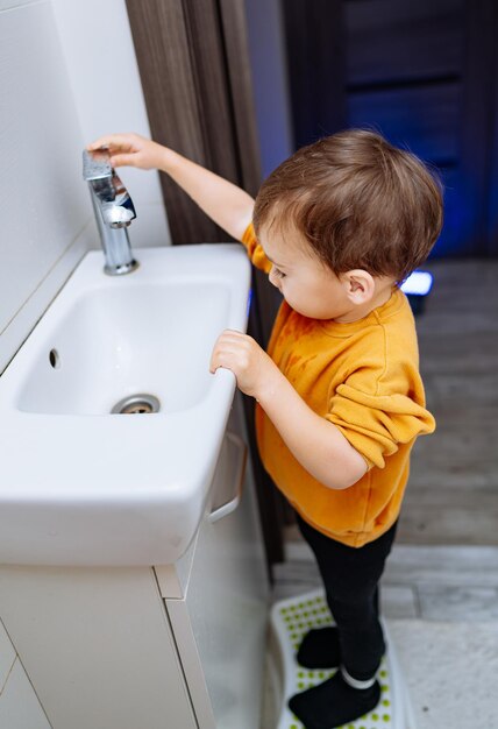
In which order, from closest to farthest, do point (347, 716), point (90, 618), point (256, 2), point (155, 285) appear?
point (90, 618) → point (155, 285) → point (347, 716) → point (256, 2)

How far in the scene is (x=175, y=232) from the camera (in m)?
1.11

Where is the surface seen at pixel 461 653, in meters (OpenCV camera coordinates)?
(0.43, 0.59, 1.37)

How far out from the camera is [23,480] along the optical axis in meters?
0.65

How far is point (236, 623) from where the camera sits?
107 centimetres

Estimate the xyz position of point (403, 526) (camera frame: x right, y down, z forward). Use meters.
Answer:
(0.38, 0.40, 1.66)

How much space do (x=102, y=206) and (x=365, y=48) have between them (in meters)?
1.96

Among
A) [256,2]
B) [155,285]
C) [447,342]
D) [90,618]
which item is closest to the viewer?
[90,618]

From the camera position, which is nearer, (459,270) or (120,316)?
(120,316)

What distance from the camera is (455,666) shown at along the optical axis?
135cm

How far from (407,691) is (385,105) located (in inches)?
81.7

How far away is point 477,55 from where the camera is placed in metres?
2.41

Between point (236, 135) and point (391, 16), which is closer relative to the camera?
point (236, 135)

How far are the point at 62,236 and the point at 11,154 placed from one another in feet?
0.55

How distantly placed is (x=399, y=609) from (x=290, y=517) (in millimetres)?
327

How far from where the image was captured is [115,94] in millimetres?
1012

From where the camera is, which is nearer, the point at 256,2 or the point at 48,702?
the point at 48,702

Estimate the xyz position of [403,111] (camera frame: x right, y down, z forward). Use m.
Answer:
(0.59, -0.97, 2.58)

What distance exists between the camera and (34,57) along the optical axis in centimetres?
91

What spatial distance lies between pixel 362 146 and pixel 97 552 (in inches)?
20.1

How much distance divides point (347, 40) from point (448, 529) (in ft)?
5.86

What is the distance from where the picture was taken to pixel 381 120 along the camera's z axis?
2.61m

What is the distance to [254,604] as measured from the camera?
1262mm
